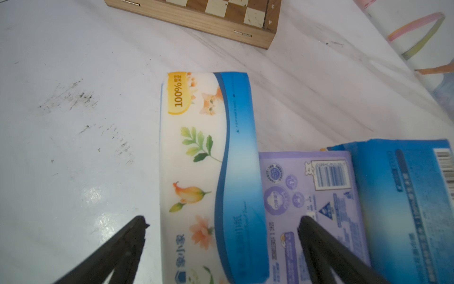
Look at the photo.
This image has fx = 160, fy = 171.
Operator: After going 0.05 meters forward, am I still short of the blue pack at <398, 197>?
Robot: no
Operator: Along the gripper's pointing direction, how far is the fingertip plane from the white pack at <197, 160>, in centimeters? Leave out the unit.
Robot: 2.2
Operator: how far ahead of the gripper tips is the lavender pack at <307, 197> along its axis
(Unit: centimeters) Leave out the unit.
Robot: 3.7
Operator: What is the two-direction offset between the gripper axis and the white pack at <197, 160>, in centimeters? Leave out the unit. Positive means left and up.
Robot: 1.7, 2.9
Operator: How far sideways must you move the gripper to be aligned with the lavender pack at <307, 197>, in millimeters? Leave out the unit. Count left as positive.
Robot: -72
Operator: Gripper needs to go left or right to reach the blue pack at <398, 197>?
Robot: right
